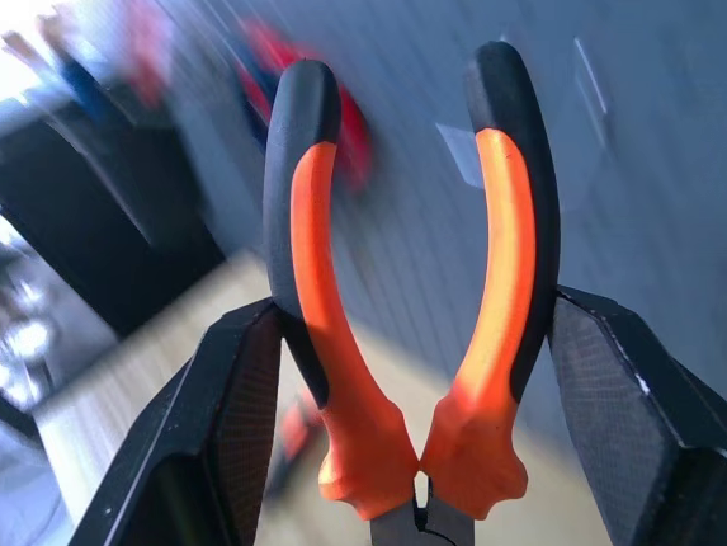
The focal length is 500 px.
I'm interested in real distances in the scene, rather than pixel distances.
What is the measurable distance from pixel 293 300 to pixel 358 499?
0.038 metres

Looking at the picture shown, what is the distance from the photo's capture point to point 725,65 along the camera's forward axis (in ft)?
0.405

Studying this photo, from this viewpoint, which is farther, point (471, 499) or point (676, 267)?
point (676, 267)

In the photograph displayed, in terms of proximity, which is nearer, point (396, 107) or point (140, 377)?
point (396, 107)

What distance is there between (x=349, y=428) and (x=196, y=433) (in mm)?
35

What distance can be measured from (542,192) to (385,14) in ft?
0.466

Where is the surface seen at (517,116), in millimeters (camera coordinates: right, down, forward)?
(28, -29, 92)

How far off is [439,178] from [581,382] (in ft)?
0.555

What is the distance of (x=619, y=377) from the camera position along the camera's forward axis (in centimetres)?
7.1

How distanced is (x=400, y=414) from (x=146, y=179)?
1.015ft

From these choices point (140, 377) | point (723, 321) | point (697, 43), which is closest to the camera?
point (697, 43)

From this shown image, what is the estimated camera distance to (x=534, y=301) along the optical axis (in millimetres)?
90

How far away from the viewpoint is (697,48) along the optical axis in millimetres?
125

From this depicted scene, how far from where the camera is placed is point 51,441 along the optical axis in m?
0.540

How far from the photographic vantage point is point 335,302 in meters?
0.093

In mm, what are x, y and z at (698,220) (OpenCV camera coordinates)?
(106, -17, 155)

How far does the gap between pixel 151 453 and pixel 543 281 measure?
68mm

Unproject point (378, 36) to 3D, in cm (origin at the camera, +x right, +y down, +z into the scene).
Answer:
(0.7, -10.0, 20.9)

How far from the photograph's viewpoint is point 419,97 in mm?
214

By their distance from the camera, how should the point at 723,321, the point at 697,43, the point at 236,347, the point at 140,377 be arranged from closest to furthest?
the point at 236,347 < the point at 697,43 < the point at 723,321 < the point at 140,377

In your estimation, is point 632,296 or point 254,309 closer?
point 254,309

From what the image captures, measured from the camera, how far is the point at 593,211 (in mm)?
183

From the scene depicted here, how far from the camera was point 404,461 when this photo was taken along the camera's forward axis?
93 mm
